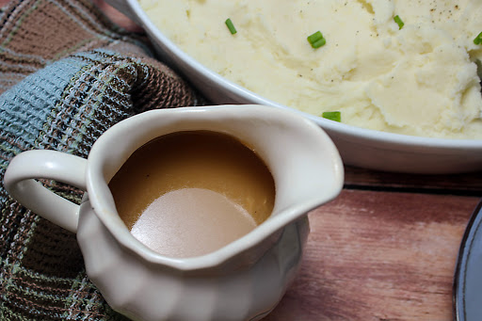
Q: Would the gravy boat seen at (202, 275) go between two walls 0.054 m apart? Reply YES or NO.
A: NO
Q: For this image, determine the depth of the gravy boat seen at (202, 275).
A: 0.277 m
Q: What's the end-to-end length of the gravy boat seen at (202, 275)?
A: 0.141 m
